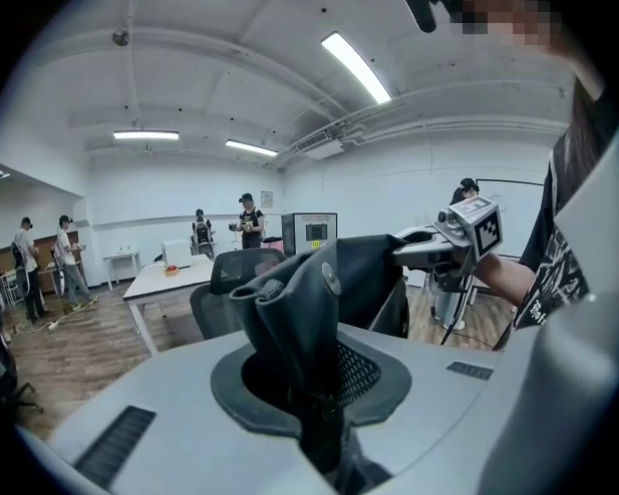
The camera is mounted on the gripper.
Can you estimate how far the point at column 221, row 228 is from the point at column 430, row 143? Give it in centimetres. Around 541.5 cm.
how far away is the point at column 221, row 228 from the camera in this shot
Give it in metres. Looks like 3.953 m.
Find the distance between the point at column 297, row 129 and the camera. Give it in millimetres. About 3147 mm from the camera.
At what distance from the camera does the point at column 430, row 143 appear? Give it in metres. The point at column 430, row 143 sits about 2.088 m away.
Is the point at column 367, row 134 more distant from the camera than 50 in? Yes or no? yes
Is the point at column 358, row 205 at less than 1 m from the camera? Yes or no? no
